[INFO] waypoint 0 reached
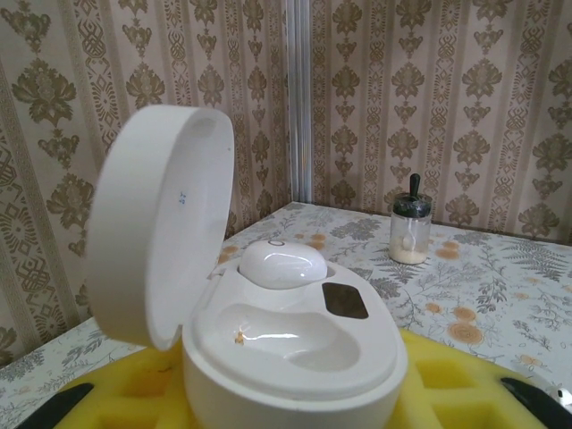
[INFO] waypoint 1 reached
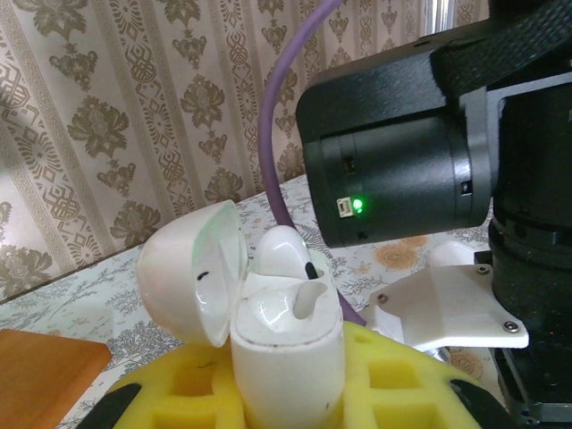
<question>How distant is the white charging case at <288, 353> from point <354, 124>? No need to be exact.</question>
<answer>Roughly 8 centimetres.</answer>
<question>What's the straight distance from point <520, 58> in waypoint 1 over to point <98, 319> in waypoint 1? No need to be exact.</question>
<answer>Roughly 39 centimetres.</answer>
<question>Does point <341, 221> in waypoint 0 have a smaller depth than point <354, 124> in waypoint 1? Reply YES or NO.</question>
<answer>NO.</answer>
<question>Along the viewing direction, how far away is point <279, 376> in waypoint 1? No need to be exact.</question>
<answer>Roughly 5 centimetres.</answer>
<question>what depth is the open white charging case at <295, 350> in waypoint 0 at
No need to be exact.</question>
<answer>Roughly 6 centimetres.</answer>
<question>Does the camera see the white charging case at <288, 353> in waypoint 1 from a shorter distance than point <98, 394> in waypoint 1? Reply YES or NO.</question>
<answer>YES.</answer>
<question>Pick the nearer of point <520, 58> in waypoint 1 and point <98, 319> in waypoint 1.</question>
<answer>Point <520, 58> in waypoint 1.</answer>
